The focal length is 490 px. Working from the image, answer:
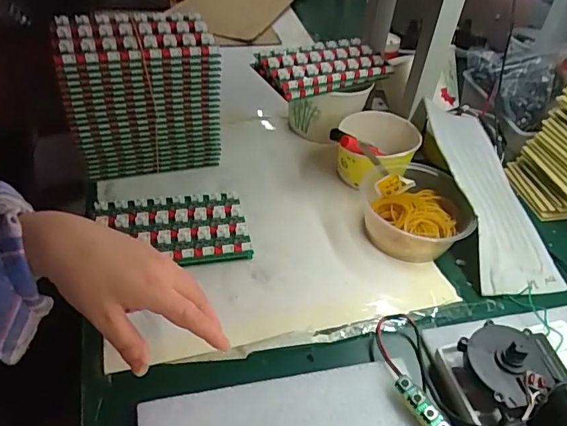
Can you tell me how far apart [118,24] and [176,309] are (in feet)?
1.262

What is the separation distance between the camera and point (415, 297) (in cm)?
53.0

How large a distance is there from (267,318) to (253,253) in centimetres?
8.6

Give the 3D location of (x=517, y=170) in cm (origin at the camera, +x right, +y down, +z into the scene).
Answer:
(35.6, -6.5, 73.0)

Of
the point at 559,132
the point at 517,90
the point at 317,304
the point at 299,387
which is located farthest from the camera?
the point at 517,90

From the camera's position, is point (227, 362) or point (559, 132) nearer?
point (227, 362)

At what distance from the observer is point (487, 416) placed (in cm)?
42.4

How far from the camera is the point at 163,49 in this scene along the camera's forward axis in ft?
1.838

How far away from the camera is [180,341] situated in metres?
0.461

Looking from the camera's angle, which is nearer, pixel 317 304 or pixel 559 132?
pixel 317 304

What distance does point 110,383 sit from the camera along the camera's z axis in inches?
17.33

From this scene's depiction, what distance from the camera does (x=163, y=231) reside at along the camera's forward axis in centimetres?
56.1

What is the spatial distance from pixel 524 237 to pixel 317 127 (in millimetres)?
325

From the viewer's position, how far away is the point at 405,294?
0.530 m

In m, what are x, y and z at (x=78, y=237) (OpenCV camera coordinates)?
(-0.146, 0.018, 0.355)

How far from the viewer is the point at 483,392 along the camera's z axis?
0.432 m

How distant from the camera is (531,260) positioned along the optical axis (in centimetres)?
58.4

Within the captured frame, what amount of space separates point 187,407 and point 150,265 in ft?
0.447

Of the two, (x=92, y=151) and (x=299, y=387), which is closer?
(x=299, y=387)

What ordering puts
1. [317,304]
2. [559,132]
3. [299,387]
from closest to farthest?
[299,387]
[317,304]
[559,132]

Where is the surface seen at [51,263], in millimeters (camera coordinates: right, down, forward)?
(-161, 36, 348)

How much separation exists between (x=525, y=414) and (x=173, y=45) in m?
0.528

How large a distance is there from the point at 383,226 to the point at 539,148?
0.297 meters
